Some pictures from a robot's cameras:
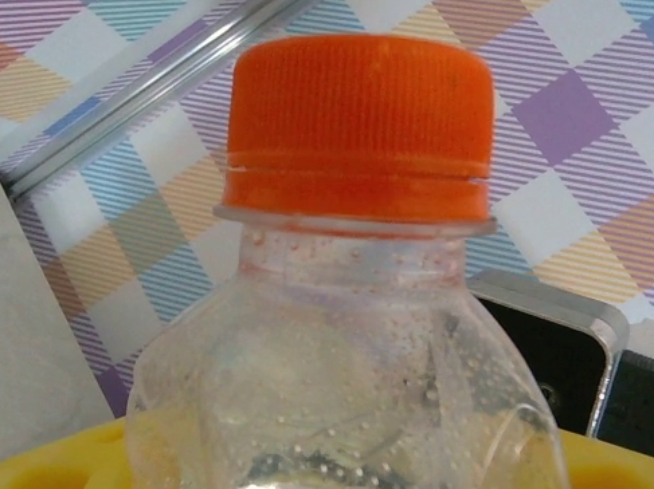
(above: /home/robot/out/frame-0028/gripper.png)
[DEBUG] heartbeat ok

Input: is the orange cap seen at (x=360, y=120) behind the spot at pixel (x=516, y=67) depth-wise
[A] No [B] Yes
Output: A
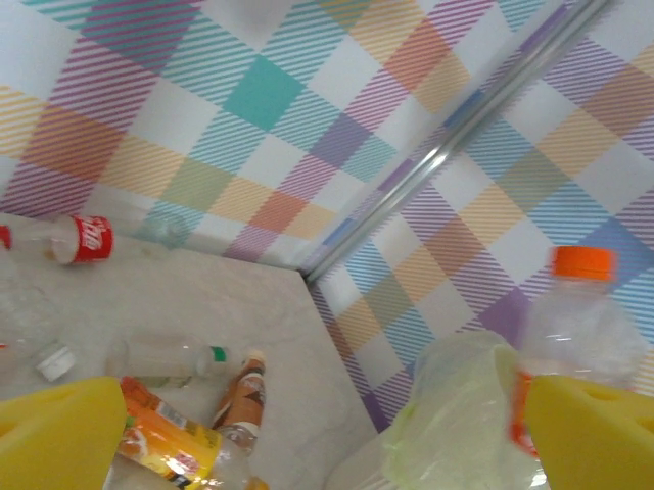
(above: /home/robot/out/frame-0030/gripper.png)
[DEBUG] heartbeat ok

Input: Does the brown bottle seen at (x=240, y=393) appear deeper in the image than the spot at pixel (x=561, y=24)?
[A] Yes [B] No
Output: B
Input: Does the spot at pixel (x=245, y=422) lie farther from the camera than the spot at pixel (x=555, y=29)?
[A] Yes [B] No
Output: B
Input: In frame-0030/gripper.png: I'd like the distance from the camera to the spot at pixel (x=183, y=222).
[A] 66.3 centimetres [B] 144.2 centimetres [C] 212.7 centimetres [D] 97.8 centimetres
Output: A
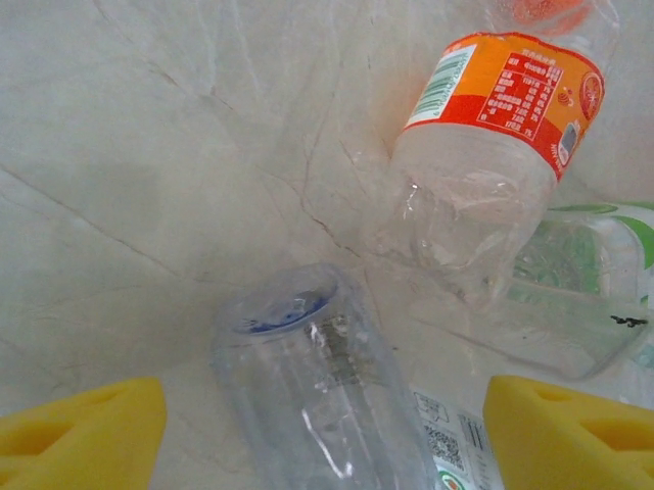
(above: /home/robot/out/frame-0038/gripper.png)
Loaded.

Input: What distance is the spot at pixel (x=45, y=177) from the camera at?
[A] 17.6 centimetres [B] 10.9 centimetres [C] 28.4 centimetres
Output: B
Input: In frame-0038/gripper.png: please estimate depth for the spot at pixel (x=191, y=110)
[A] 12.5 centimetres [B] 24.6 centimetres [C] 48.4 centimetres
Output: A
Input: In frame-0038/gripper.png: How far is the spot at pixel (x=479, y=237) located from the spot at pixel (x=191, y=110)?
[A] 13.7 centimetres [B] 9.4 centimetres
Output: B
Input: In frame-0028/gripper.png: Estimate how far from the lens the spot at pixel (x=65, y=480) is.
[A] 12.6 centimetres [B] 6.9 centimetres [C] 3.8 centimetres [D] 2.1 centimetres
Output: B
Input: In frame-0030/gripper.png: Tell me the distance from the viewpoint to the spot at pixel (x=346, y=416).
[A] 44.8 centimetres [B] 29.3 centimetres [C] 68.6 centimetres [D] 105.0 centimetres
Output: C
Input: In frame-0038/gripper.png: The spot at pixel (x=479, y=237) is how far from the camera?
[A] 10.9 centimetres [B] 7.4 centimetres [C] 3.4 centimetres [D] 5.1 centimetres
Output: A
